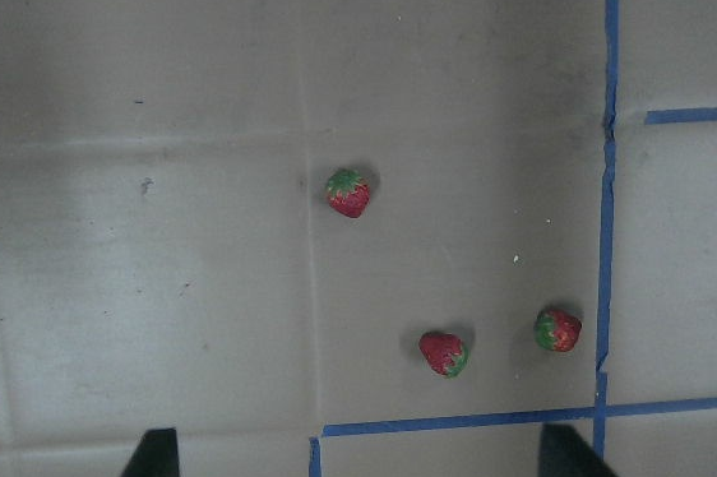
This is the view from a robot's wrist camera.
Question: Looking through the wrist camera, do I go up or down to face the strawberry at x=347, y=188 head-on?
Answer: up

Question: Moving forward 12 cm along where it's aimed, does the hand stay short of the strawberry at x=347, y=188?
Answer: Yes.

